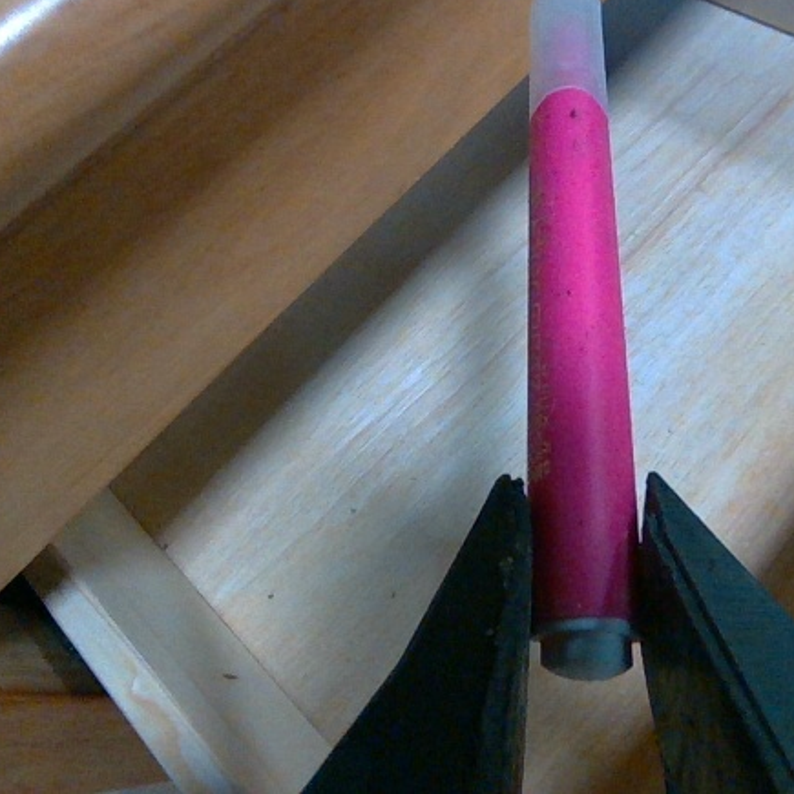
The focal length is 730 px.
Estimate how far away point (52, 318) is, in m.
0.120
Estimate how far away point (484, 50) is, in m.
0.169
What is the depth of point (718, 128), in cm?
31.2
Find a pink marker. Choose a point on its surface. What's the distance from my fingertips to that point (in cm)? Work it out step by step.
Where the fingertips would meet: at (574, 498), depth ≈ 10.2 cm
Pink marker: at (581, 475), depth ≈ 9.4 cm
Ahead = object depth - fingertip depth = 9.4 - 10.2 = -0.8 cm
Right of the fingertips ≈ 0.0 cm
Down from the fingertips ≈ -0.4 cm
Distance = √(ahead² + right² + down²) = √((-0.8)² + 0.0² + (-0.4)²) = 0.9 cm
